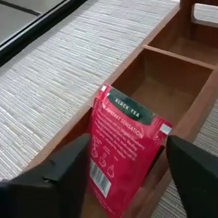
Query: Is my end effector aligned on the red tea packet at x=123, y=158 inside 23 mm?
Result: yes
